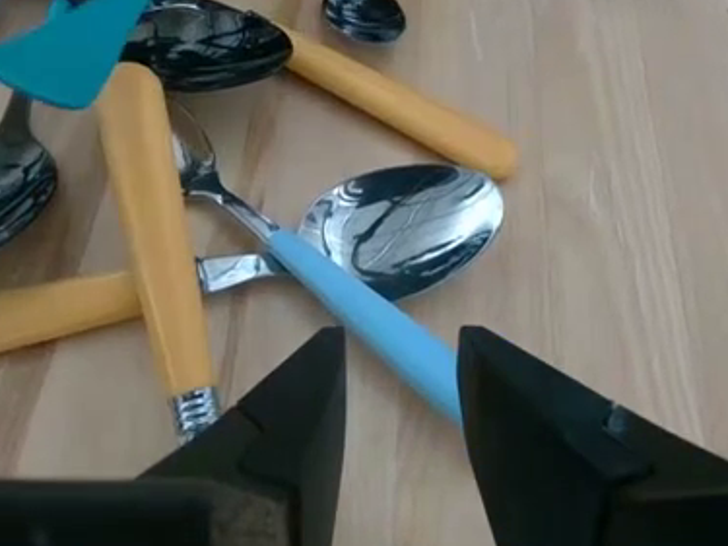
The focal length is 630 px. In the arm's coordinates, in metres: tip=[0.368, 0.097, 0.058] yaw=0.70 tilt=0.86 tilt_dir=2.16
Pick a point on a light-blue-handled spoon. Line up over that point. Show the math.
Light-blue-handled spoon: at (369, 317)
Spot straight below the gripper: (346, 430)
Gap right in the picture ≈ 0.005 m
Gap up in the picture ≈ 0.026 m
Picture right, in the arm's axes = (cos(yaw), sin(yaw)) = (cos(0.70), sin(0.70)) = (0.765, 0.644)
Picture up, in the arm's axes = (-sin(yaw), cos(yaw)) = (-0.644, 0.765)
Move = gap right × picture right + gap up × picture up = 0.005 × (0.765, 0.644) + 0.026 × (-0.644, 0.765) = (-0.013, 0.023) m
New position = tip + move = (0.368, 0.097) + (-0.013, 0.023) = (0.355, 0.120) m
Distance to move = √((-0.013)² + 0.023²) = 0.026 m
Lined up already (within 0.02 m)? 0.026 ≥ 0.02, so no
